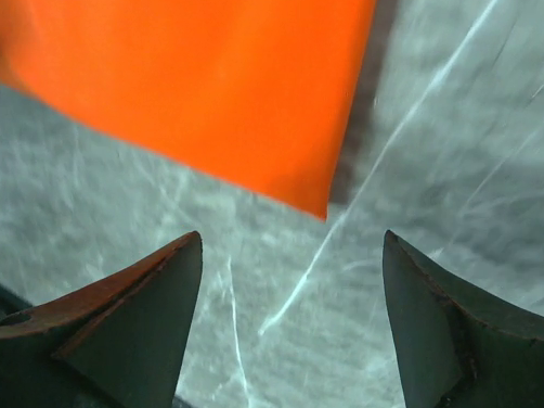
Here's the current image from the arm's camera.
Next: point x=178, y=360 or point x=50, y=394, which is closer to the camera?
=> point x=50, y=394
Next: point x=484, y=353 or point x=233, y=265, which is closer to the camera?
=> point x=484, y=353
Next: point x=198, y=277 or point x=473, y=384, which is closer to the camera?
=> point x=473, y=384
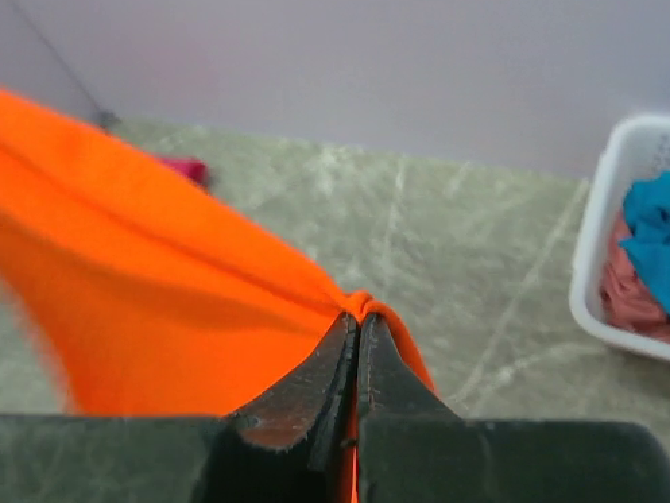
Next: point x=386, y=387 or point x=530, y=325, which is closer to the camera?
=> point x=386, y=387
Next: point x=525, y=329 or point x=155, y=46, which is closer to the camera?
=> point x=525, y=329
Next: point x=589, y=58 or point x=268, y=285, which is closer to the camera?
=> point x=268, y=285
